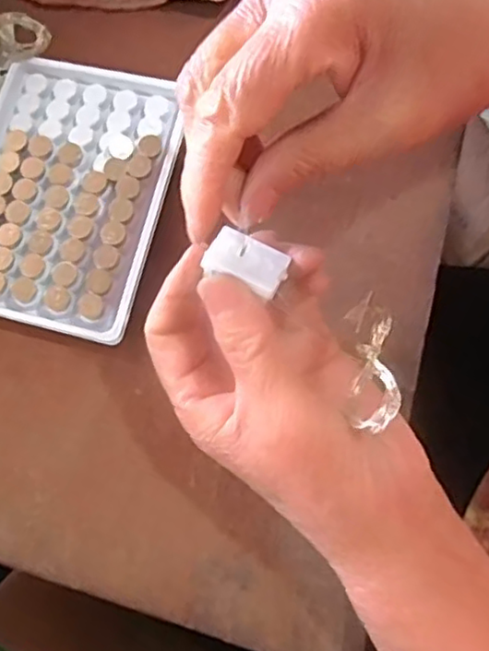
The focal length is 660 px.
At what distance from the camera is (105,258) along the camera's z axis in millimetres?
289

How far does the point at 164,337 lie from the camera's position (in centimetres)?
24.7

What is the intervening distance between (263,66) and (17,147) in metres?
0.169

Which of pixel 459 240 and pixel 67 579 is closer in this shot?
pixel 67 579

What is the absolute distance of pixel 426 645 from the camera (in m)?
0.239

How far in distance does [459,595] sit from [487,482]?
0.199 metres

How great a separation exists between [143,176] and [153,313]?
0.085m

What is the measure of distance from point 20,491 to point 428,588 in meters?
0.166

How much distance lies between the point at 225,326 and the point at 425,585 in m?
0.110

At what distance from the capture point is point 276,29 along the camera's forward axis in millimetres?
174

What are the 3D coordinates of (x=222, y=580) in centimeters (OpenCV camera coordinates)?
(-1.0, 10.2, 27.2)

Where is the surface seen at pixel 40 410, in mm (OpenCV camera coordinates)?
(-91, 38, 288)

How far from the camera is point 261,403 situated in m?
0.226

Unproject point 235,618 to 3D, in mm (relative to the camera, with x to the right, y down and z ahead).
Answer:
(-5, 116, 272)

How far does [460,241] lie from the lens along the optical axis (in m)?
0.926

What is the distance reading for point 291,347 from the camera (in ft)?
0.867

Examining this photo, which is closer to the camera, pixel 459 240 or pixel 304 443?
pixel 304 443

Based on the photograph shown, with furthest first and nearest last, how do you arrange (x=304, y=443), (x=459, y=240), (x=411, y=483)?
(x=459, y=240)
(x=411, y=483)
(x=304, y=443)

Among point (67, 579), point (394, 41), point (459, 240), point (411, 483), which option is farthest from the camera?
point (459, 240)

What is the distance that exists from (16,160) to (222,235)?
12.9 centimetres

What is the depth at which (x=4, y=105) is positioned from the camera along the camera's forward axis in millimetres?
312

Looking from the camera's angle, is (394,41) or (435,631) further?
(435,631)

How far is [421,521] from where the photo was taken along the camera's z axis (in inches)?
9.57
